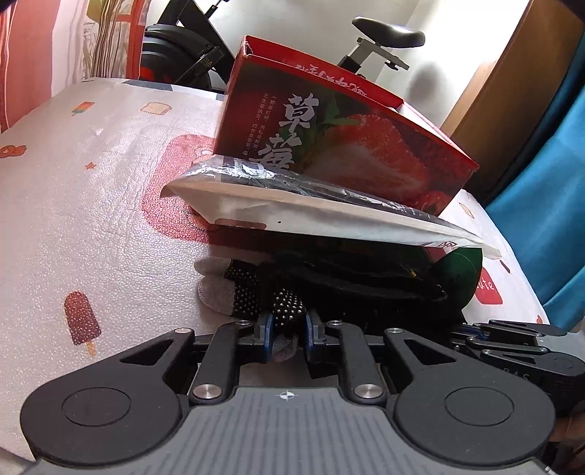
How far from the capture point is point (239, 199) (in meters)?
0.131

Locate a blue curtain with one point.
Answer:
(548, 205)

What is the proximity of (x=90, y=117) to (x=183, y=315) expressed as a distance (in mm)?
308

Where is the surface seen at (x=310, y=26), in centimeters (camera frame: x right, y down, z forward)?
(8.9, -88.9, 83.6)

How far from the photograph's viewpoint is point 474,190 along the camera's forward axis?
765mm

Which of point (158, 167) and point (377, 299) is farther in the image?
point (158, 167)

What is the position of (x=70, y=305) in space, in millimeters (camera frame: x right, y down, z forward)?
(-139, 37, 131)

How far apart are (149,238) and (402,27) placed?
0.934 meters

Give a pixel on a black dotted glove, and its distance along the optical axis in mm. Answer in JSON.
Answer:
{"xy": [248, 295], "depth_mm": 161}

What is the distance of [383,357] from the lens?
0.294 ft

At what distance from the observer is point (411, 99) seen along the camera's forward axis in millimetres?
807

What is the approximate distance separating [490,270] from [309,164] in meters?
0.387

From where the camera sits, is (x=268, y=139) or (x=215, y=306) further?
(x=268, y=139)

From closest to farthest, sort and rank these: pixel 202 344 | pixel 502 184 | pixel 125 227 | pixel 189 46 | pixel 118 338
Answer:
pixel 202 344, pixel 118 338, pixel 125 227, pixel 189 46, pixel 502 184

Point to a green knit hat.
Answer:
[461,270]

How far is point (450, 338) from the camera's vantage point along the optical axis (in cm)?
16.8

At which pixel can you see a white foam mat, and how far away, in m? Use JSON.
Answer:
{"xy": [91, 175], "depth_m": 0.204}

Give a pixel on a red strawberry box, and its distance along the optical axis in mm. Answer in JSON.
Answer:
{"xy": [340, 132], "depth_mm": 235}

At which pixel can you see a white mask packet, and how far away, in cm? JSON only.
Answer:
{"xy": [329, 216], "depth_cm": 14.5}

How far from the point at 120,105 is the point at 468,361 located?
45.5 centimetres

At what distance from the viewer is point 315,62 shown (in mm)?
363

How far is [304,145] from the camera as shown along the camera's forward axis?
24.3 centimetres

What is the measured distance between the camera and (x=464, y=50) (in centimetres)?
54.9
